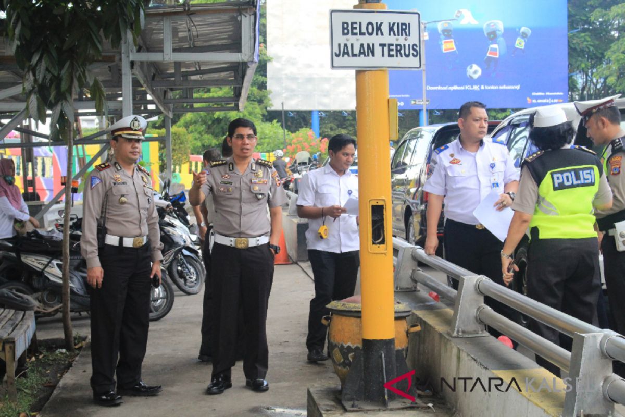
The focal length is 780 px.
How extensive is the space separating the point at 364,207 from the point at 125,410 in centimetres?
244

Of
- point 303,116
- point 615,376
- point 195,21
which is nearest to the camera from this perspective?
point 615,376

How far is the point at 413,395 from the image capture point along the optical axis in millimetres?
4500

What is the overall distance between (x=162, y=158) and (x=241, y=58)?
27.6 metres

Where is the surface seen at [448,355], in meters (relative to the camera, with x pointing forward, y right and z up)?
(4.61, 0.80, -0.86)

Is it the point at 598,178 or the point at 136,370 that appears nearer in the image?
the point at 598,178

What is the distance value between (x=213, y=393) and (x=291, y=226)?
741 cm

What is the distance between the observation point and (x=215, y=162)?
19.5 feet

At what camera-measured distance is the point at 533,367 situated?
13.1ft

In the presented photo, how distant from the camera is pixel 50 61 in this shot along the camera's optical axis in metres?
5.87

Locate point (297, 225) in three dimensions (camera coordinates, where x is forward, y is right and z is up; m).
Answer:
(12.45, -0.24, -0.27)

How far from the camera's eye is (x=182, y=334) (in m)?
7.91

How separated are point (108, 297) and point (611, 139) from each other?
12.2 ft

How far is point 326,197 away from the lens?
21.8 feet

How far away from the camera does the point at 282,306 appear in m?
9.16

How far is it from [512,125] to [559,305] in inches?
166

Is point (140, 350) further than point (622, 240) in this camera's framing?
Yes

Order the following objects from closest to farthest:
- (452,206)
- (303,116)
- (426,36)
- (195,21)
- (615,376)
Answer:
1. (615,376)
2. (452,206)
3. (195,21)
4. (426,36)
5. (303,116)

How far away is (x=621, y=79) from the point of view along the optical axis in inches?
1834

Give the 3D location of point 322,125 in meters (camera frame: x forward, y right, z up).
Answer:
(63.53, 0.78, 6.68)

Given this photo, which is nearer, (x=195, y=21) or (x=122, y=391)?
(x=122, y=391)

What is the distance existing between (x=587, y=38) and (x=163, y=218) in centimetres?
4886

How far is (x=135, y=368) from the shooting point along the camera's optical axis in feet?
19.5
